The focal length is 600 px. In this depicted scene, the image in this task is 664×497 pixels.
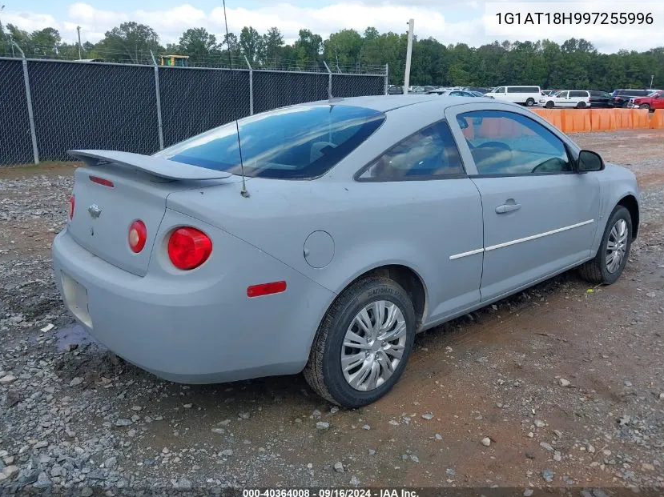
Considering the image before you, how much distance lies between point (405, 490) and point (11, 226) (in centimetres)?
579

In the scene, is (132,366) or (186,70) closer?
(132,366)

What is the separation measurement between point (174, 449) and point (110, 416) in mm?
460

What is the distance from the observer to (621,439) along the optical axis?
2898 millimetres

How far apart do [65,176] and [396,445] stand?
9.62 meters

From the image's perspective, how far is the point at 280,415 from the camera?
3065mm

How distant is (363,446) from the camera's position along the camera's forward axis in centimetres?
283

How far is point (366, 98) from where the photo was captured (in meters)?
3.94

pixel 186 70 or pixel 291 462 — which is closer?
pixel 291 462

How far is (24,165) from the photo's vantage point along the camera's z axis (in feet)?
38.2

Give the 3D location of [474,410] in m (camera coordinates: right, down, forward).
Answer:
(0.75, 0.85, 3.15)

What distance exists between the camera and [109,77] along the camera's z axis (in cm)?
1240

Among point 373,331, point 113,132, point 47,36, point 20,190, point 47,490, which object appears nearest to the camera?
point 47,490

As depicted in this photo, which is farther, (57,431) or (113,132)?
(113,132)

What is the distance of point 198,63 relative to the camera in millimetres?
13546

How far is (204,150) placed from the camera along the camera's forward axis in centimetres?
348

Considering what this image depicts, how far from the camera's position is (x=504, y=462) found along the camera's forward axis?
2727mm

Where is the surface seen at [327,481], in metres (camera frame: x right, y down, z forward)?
(-0.02, 1.00, 2.59)

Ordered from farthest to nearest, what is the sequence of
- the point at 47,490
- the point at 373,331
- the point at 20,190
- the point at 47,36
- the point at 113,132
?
the point at 47,36
the point at 113,132
the point at 20,190
the point at 373,331
the point at 47,490

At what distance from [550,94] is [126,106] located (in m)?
43.2

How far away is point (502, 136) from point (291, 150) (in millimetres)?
1614

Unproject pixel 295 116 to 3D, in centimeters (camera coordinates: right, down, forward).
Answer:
(-23, -82, 372)

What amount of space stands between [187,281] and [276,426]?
0.93m
